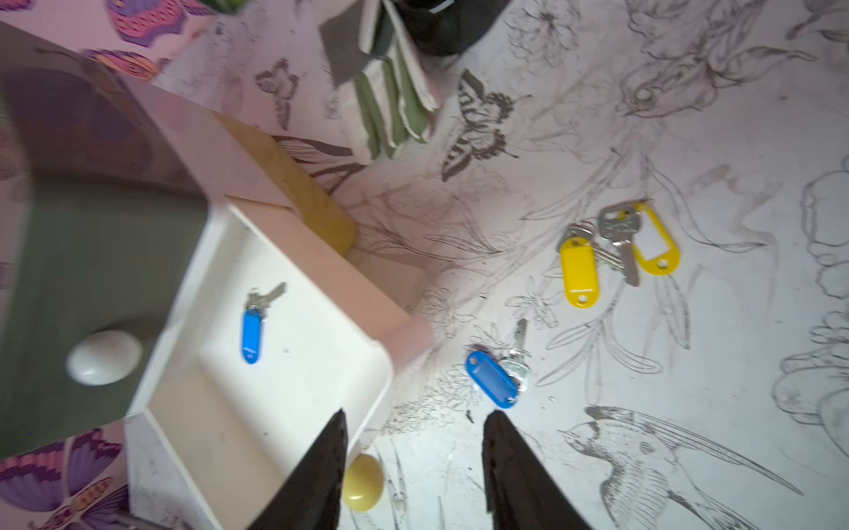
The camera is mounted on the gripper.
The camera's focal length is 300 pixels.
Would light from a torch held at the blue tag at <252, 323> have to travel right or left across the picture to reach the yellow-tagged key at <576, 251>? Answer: Right.
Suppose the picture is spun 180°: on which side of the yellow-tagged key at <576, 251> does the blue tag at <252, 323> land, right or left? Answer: Right.
